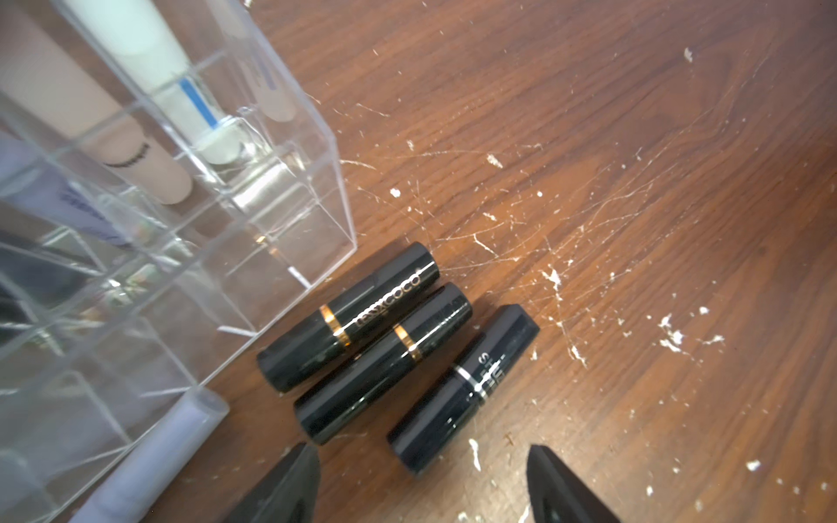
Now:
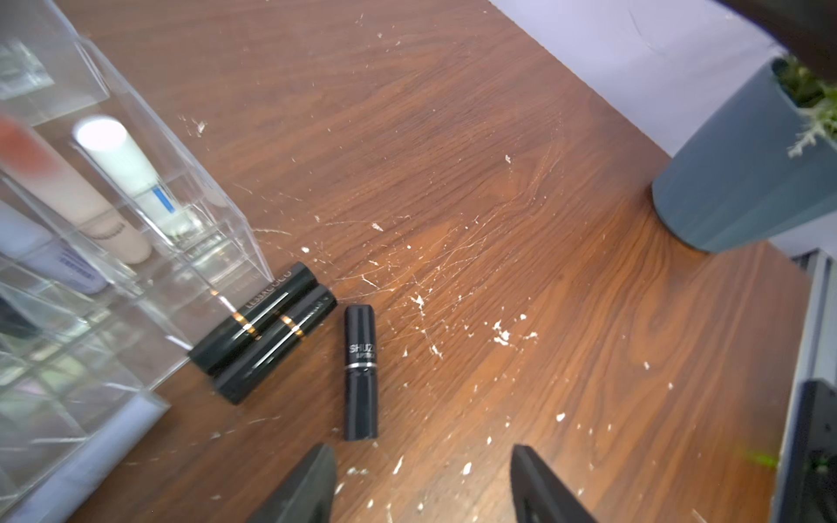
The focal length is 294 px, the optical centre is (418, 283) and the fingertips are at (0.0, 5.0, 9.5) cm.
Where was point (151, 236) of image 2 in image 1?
[189, 164]
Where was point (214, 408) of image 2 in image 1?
[284, 415]
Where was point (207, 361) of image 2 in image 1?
[281, 377]
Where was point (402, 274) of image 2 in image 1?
[529, 235]
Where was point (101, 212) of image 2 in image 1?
[105, 117]
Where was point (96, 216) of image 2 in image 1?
[99, 125]
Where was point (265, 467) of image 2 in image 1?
[350, 502]
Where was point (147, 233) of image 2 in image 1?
[183, 160]
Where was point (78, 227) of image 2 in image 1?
[74, 144]
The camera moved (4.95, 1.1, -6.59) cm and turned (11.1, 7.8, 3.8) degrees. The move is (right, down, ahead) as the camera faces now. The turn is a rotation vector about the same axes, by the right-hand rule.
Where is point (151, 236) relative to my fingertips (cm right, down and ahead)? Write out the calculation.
Match in image 1: (189, 164)
Lens distortion: small
Without the rotation = (189, 164) rotated by (-11.1, -7.8, -3.8) degrees = (126, 233)
Parallax in x = 126 - 151 = -25 px
Pixels from centre = 126 - 418 = -292 px
Depth = (focal length * move right - pixels from centre * move ahead) / parallax = (294 * 4.95 - (-292) * (-6.59)) / (-25) = (1455.3 - 1924.28) / (-25) = -468.98 / (-25) = 18.8 cm
Right of the camera = (x - centre x) * depth / focal length = (151 - 418) * 18.8 / 294 = -17.1 cm
Down from the camera = (y - centre y) * depth / focal length = (236 - 283) * 18.8 / 294 = -3.0 cm
Offset = (right, down, depth) - fingertips = (-17.1, -3.0, 18.8) - (0.0, 5.0, 9.5) = (-17.1, -8.0, 9.3) cm
If I closed now, would that point be between the fingertips? no
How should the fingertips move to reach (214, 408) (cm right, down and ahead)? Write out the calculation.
Match in image 1: (284, 415)
Lens distortion: small
Without the rotation = (284, 415) rotated by (-11.1, -7.8, -3.8) degrees = (224, 519)
Parallax in y = 519 - 408 = 111 px
Pixels from centre = 519 - 283 = 236 px
Depth = (focal length * move down - pixels from centre * move ahead) / parallax = (294 * 1.1 - 236 * (-6.59)) / 111 = (323.4 - (-1555.24)) / 111 = 1878.64 / 111 = 16.9 cm
Right of the camera ~ -11.8 cm
Down from the camera ~ 6.7 cm
Offset = (right, down, depth) - fingertips = (-11.8, 6.7, 16.9) - (0.0, 5.0, 9.5) = (-11.8, 1.7, 7.4) cm
If I closed now, would that point be between the fingertips? no
